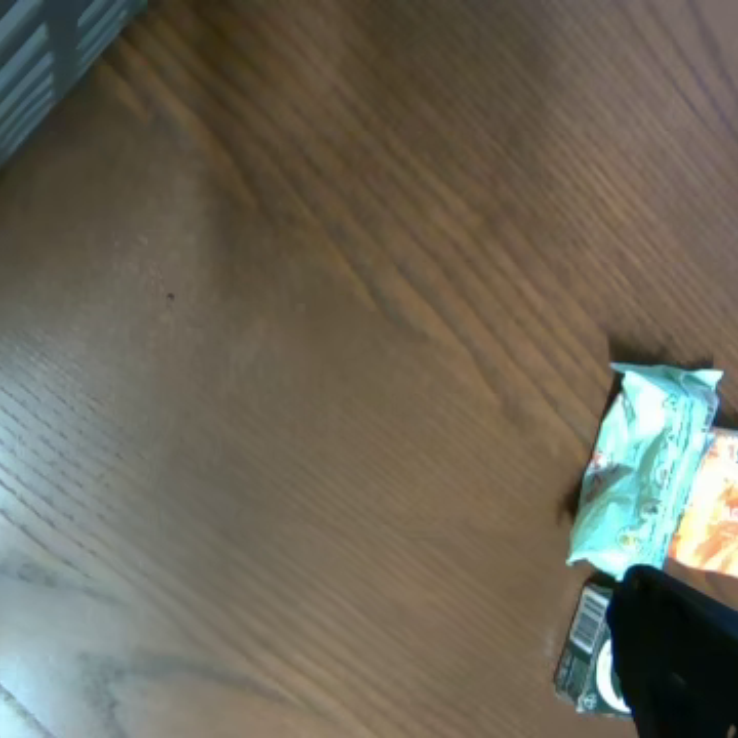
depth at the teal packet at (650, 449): 33.1cm
